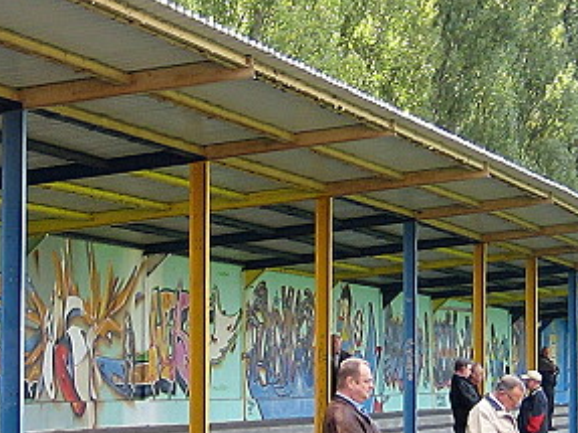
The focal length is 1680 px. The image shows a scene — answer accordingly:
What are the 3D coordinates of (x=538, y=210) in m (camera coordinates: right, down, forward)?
(3.70, -0.09, 24.98)

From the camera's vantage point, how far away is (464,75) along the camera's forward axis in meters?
35.8

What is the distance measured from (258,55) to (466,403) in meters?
8.56

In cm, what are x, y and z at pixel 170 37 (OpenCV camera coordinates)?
(-91, -137, 1288)

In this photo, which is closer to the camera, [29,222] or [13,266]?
[13,266]

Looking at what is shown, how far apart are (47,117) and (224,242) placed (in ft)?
37.4

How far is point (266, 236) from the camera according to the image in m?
26.1

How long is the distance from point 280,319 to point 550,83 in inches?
386

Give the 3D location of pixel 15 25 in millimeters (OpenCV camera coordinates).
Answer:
(-2020, -1411, 12418)

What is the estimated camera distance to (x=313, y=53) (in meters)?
28.4

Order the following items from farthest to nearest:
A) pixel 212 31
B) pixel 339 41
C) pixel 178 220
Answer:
1. pixel 339 41
2. pixel 178 220
3. pixel 212 31

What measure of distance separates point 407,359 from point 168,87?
10.0 meters

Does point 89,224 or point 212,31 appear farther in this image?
point 89,224

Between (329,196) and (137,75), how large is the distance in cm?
702

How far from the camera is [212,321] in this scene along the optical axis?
29731 millimetres

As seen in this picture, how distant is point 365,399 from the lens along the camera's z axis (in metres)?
10.8

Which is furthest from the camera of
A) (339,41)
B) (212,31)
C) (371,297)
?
(371,297)

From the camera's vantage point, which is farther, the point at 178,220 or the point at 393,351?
the point at 393,351

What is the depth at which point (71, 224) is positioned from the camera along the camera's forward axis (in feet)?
76.4

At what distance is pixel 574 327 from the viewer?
33.4 metres

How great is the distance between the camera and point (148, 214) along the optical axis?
889 inches

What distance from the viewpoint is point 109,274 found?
2707cm

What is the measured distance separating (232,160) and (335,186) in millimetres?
2492
